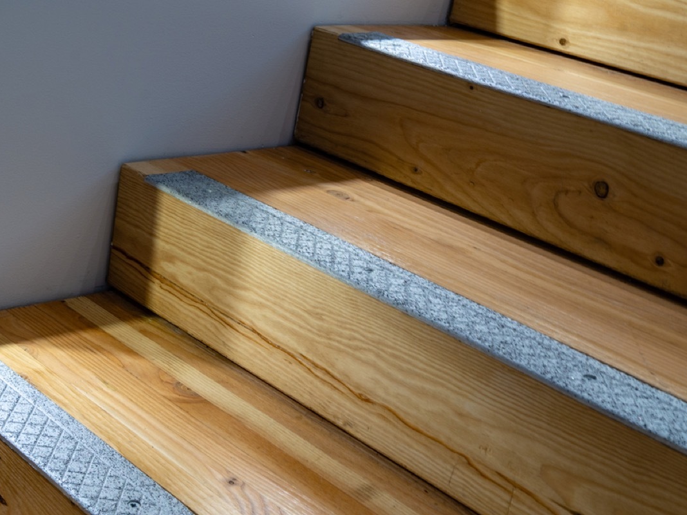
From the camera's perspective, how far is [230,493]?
2.51 ft

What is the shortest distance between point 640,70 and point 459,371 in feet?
2.71

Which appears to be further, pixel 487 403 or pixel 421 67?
pixel 421 67

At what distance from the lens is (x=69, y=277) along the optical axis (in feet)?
3.54

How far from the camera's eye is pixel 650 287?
39.7 inches

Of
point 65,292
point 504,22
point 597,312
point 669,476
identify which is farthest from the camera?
point 504,22

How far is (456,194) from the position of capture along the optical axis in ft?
3.78

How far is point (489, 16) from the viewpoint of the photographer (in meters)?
1.52

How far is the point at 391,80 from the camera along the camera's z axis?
1.19 metres

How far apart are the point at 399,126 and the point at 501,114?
17 cm

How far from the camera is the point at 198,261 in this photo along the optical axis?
101 centimetres

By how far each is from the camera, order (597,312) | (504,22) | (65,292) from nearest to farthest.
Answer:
(597,312), (65,292), (504,22)

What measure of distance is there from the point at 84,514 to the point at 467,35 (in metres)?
1.13

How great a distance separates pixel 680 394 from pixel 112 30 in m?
0.80

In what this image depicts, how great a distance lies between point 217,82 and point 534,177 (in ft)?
1.61

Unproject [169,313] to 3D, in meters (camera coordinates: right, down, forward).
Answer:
(-0.24, 0.08, 1.06)

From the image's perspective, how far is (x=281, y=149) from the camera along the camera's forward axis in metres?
1.28

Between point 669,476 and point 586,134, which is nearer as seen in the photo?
point 669,476

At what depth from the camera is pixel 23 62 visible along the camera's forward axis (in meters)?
0.91

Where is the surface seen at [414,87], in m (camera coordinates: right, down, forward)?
(0.11, -0.26, 1.17)

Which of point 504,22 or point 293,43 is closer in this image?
point 293,43

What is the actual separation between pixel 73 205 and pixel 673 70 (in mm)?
1011

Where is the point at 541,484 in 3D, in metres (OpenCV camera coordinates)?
(0.20, 0.23, 0.76)
